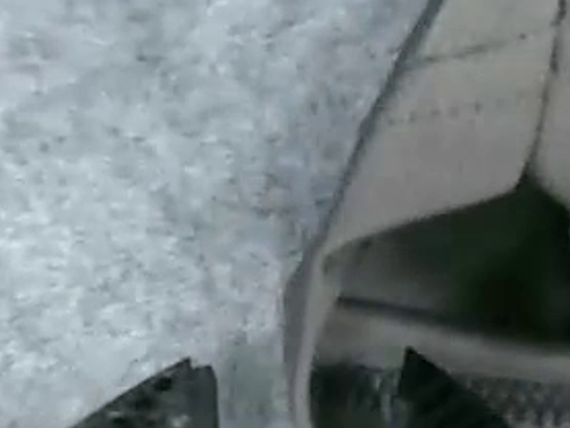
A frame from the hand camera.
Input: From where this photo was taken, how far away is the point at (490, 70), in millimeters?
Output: Depth: 110 mm.
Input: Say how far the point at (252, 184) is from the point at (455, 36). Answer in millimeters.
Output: About 41 mm.
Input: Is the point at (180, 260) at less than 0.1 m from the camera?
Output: no
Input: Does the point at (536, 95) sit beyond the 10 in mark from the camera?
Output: no
